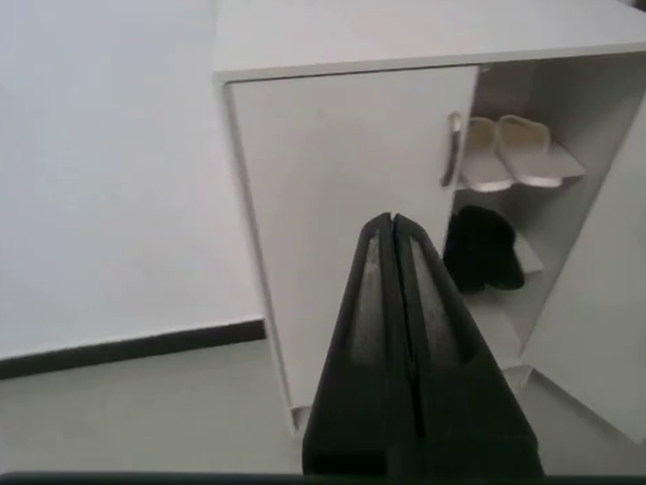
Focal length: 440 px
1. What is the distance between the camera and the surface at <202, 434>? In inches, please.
36 in
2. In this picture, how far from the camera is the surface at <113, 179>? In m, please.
0.75 m
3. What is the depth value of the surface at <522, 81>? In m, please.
0.74 m
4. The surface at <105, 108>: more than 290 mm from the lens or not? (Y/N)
Y
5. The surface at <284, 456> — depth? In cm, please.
88 cm
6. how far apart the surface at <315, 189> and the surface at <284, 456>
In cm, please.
64 cm
